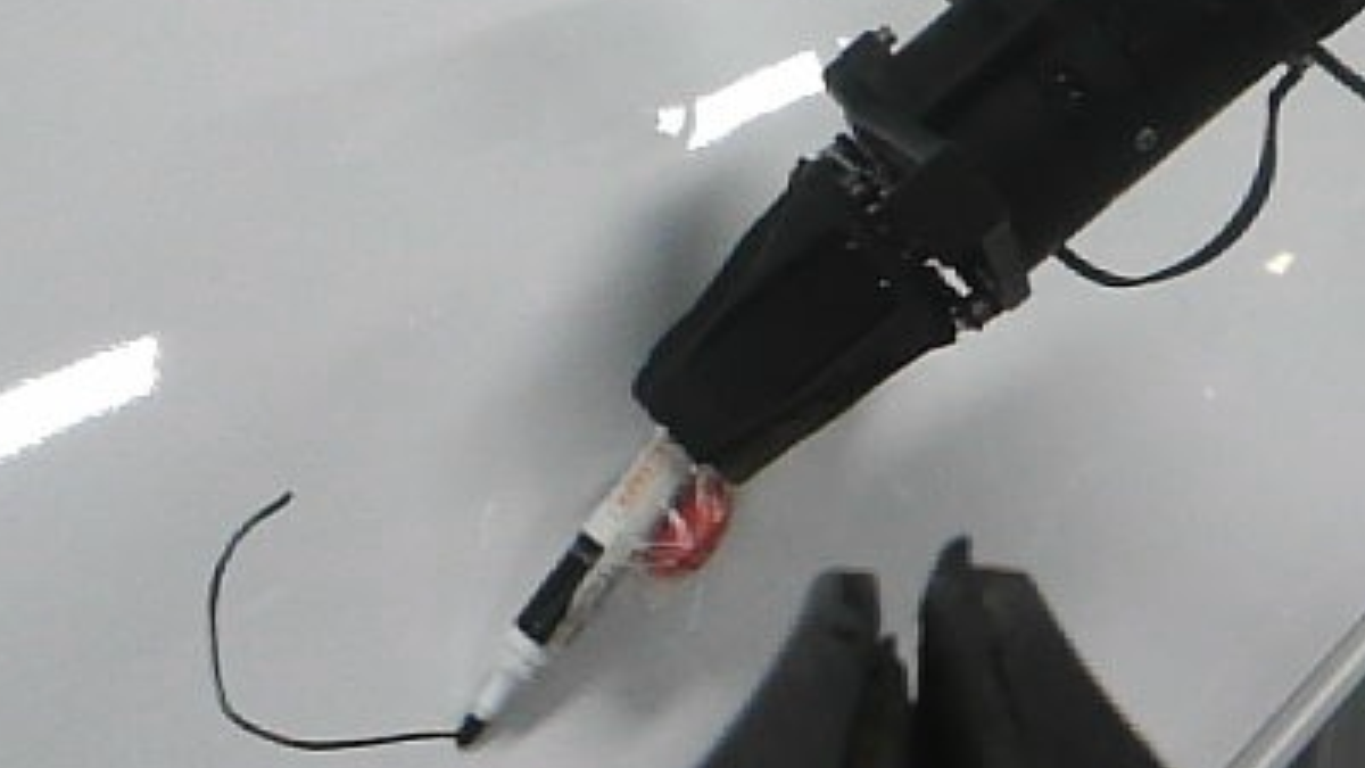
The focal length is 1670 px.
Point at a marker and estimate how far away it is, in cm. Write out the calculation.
Position in the image: (629, 513)
Edge pixels: (458, 741), (677, 448)
Size in the image = √((677 − 458)² + (741 − 448)²) = 366 px
Physical size ≈ 8.7 cm
Depth = focal length × physical size / size in the image = 1670 × 8.7 / 366 = 39.7 cm
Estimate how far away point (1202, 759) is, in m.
0.571
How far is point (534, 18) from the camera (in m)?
0.458
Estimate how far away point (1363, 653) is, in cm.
65.1
